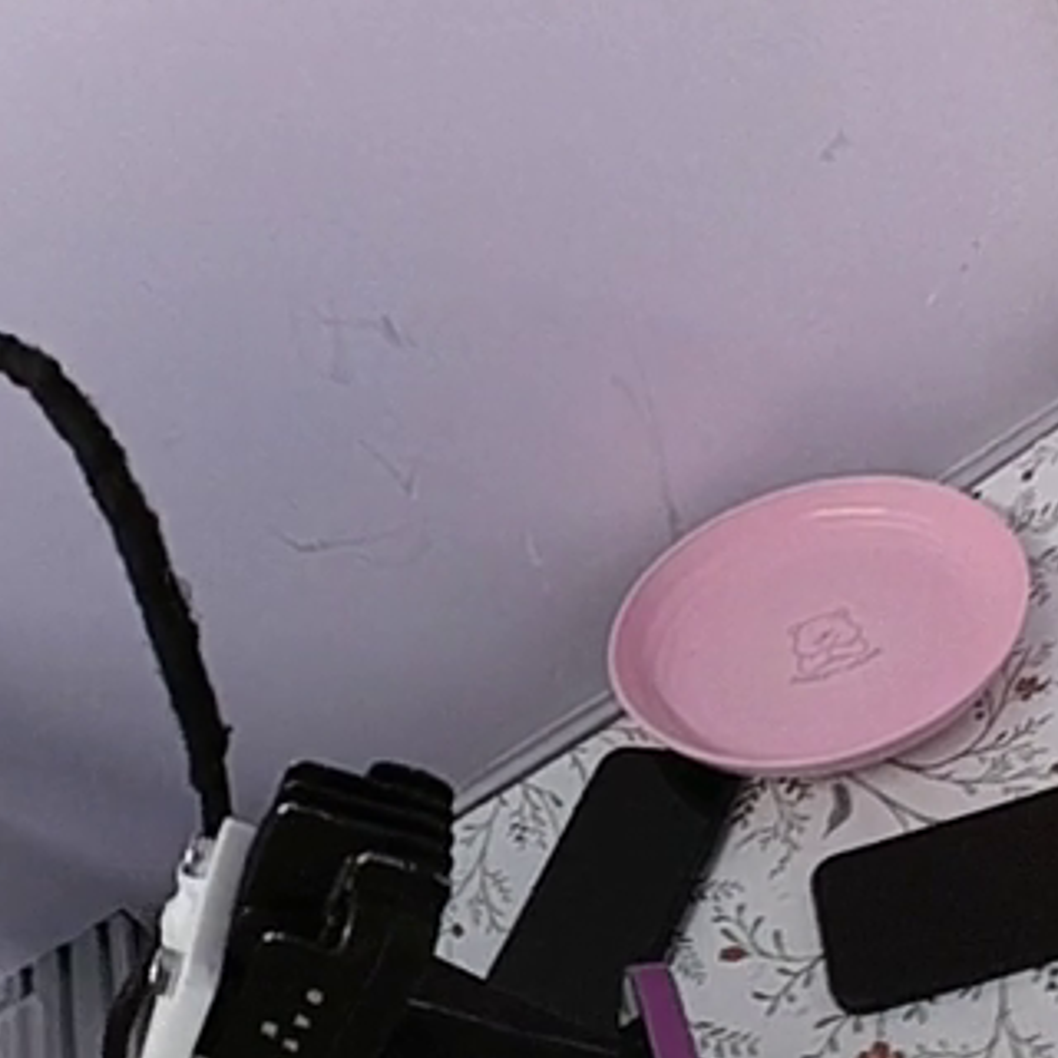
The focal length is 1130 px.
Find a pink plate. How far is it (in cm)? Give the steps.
Position in the image: (828, 619)
Edge pixels: (615, 689), (1027, 566)
Apparent size = √((1027 − 615)² + (689 − 566)²) = 430 px
True size ≈ 19.5 cm
Distance from the camera = focal length × true size / apparent size = 1130 × 19.5 / 430 = 51.2 cm
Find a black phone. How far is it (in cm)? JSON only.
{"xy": [983, 897], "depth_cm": 38.3}
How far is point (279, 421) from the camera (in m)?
0.502
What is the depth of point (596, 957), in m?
0.445
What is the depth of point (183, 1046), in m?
0.138
